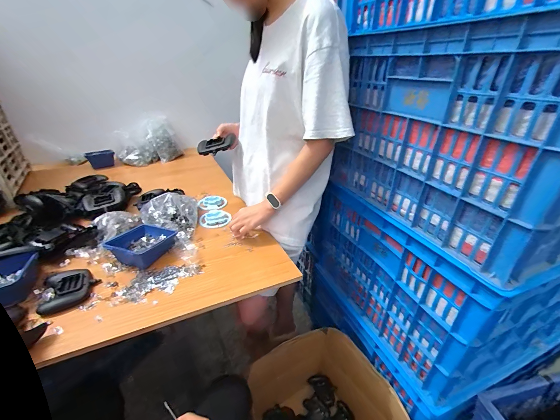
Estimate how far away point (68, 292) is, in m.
0.568
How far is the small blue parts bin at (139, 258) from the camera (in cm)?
69.4
